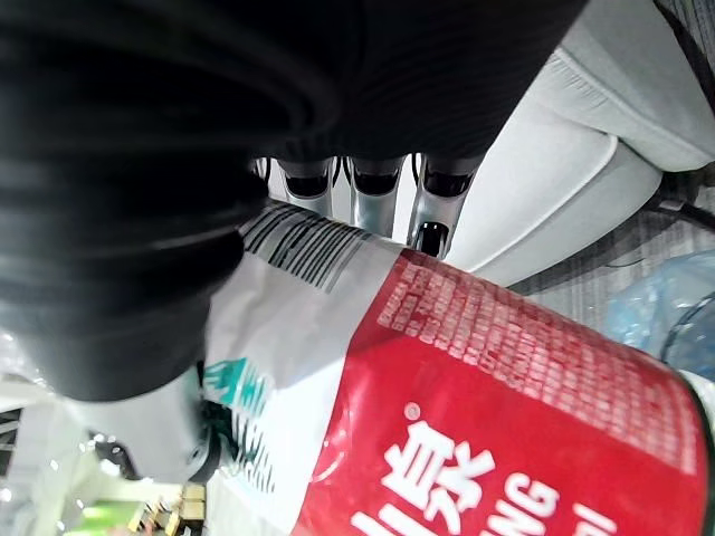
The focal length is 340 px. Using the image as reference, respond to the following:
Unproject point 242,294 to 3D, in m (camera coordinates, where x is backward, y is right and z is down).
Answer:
(-0.081, -0.025, 0.003)

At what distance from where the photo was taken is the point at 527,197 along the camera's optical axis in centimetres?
48.9

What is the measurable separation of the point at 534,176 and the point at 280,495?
0.518 metres

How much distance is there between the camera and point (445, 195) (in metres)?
0.121

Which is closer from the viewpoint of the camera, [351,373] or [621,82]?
[351,373]

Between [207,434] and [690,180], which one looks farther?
[690,180]

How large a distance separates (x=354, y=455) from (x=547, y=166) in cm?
50.8

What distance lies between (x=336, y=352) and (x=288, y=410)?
16mm

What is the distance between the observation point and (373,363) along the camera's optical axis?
75 millimetres

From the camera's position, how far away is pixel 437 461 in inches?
2.66

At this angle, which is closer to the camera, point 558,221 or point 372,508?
point 372,508

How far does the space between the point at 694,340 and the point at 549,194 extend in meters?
0.239

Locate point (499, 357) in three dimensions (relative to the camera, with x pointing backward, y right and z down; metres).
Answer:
(-0.077, 0.035, 0.017)

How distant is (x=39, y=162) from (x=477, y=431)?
0.082 m

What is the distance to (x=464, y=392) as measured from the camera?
0.072m

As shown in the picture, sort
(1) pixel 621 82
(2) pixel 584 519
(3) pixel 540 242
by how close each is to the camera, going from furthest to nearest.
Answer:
(3) pixel 540 242, (1) pixel 621 82, (2) pixel 584 519

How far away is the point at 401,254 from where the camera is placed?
9.0 cm

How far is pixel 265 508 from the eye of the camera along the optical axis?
7.8 cm

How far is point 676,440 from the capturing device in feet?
0.220

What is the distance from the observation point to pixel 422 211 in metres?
0.130

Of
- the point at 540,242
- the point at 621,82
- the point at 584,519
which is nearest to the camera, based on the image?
the point at 584,519

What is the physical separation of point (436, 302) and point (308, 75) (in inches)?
2.21

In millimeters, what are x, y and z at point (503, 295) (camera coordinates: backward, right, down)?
(-90, 41, 4)
